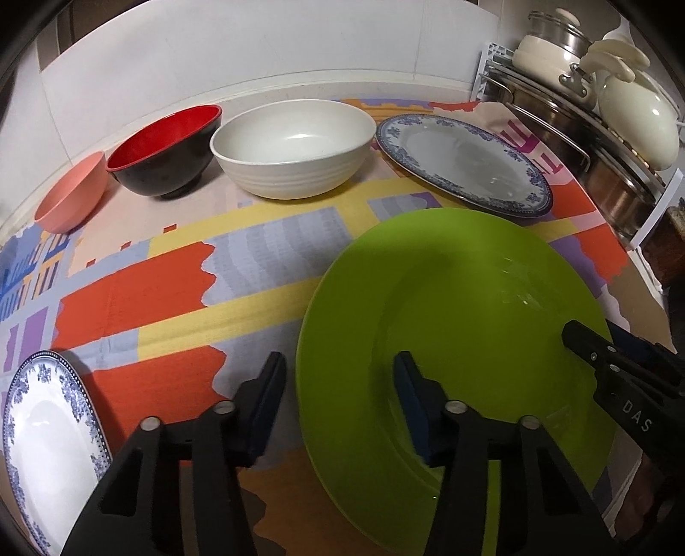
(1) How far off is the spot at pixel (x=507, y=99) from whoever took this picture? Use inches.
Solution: 11.0
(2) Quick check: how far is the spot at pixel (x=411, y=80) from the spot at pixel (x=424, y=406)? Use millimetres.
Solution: 462
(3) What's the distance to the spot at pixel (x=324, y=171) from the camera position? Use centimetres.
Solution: 15.3
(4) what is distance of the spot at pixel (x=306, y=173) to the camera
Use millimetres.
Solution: 149
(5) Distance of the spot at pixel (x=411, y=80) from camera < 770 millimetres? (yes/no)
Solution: Yes
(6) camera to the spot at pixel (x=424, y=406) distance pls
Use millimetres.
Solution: 78
